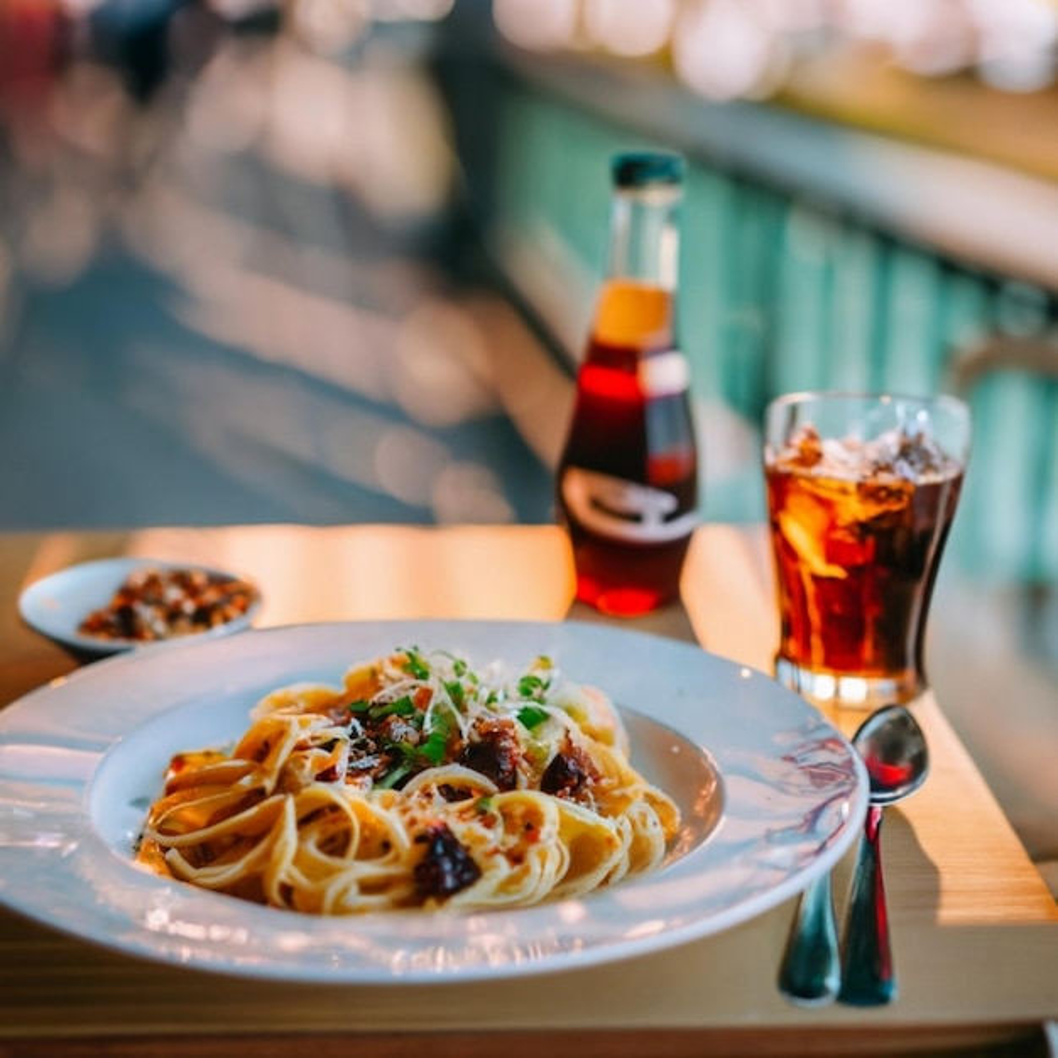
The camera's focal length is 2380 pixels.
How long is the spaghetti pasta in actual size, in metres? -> About 0.171 m
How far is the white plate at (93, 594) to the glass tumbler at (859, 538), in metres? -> About 0.319 m
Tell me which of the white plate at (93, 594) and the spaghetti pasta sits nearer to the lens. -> The spaghetti pasta
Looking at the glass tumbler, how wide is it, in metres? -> About 0.067 m
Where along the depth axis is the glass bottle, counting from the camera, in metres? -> About 0.984 m
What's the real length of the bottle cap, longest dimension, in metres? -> About 0.026 m
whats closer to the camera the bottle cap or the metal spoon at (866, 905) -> The metal spoon
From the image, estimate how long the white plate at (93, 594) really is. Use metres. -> About 0.099 m
